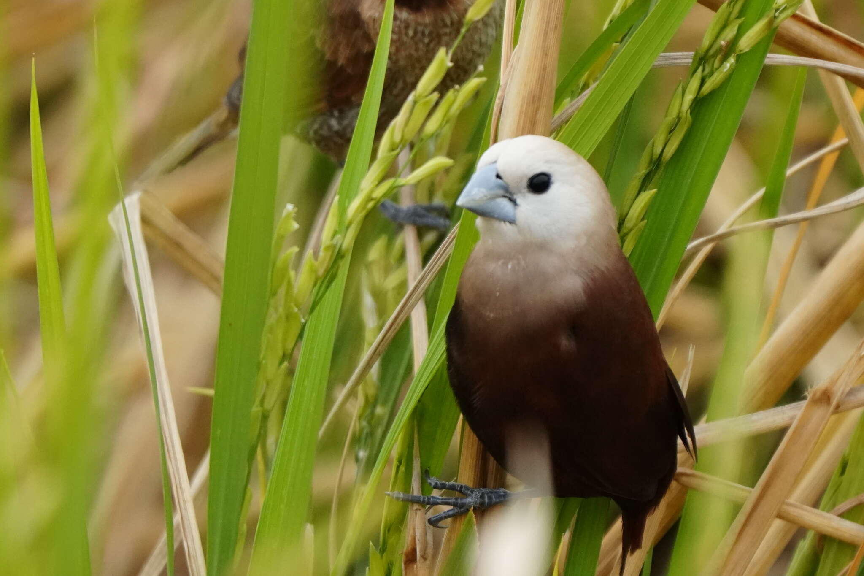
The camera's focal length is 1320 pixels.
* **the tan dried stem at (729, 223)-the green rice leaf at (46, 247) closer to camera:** the green rice leaf
